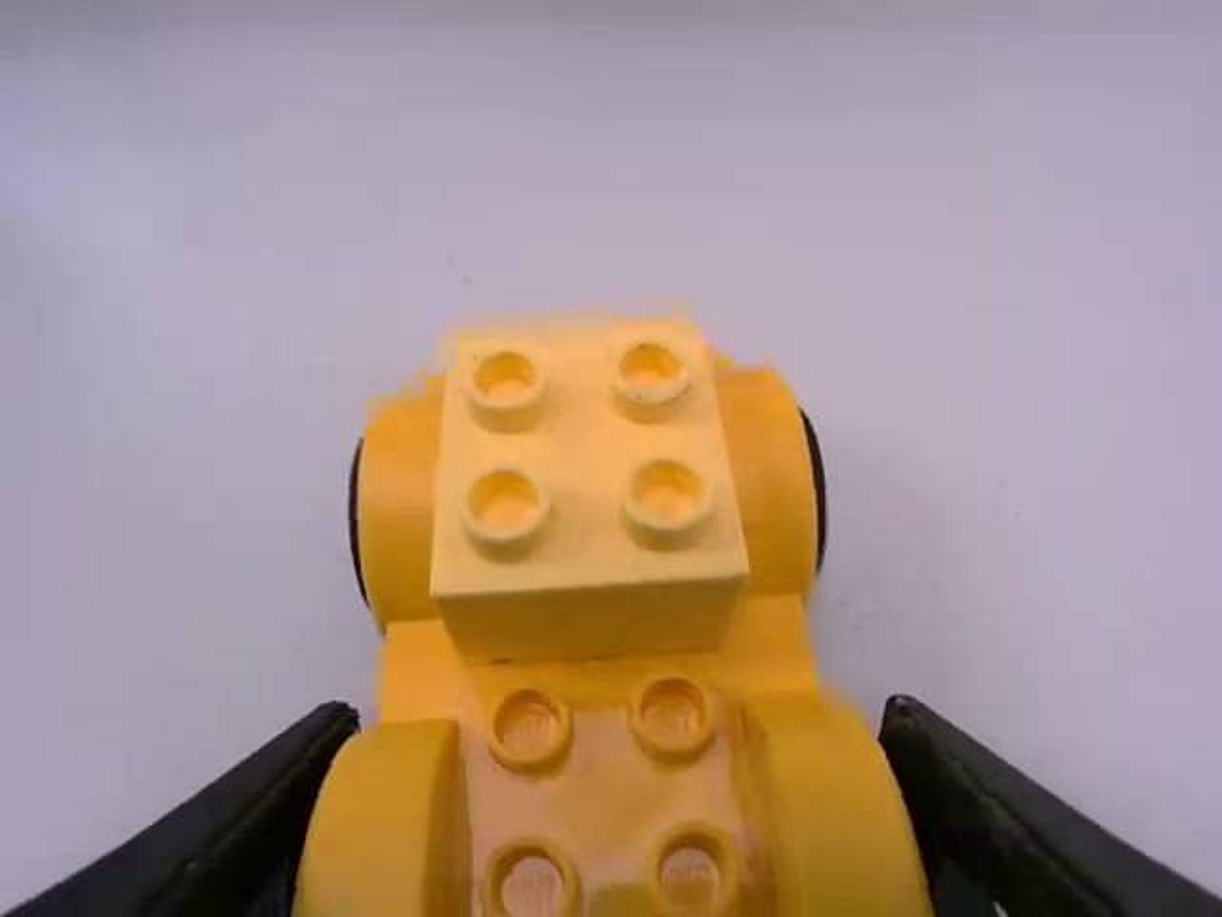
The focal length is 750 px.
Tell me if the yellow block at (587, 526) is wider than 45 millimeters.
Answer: No
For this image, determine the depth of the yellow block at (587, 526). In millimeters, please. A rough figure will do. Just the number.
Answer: 76
